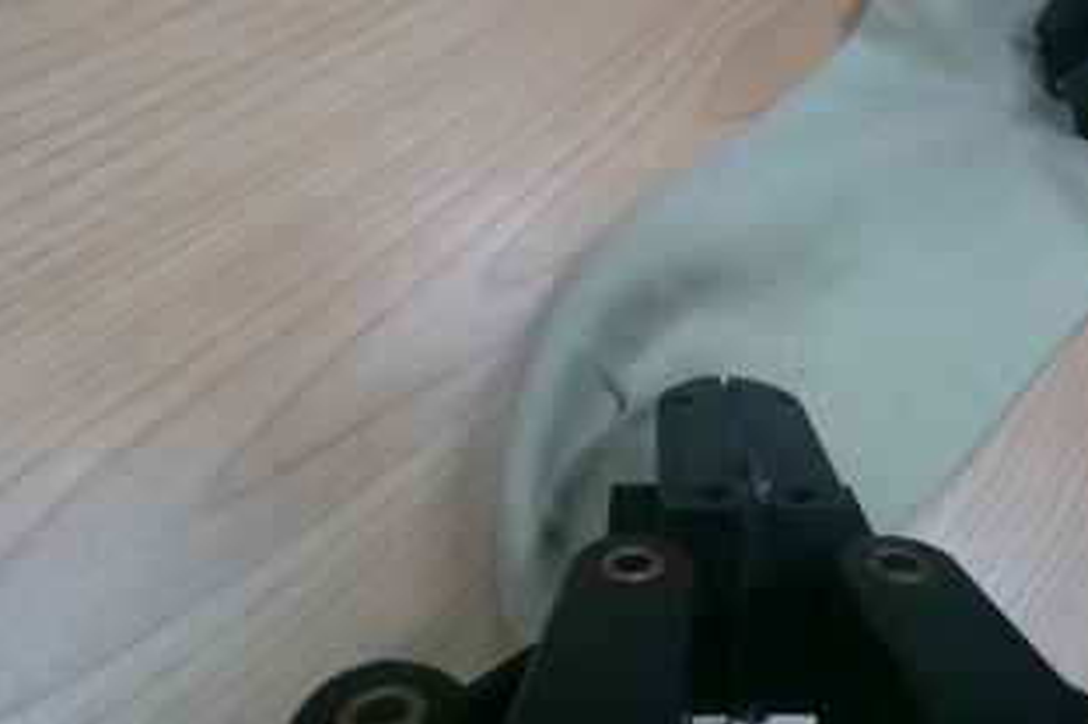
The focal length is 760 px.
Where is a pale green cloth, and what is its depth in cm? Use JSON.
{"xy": [869, 264], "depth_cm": 13.5}
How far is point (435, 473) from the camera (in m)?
0.105
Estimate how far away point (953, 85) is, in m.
0.163
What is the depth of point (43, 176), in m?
0.110
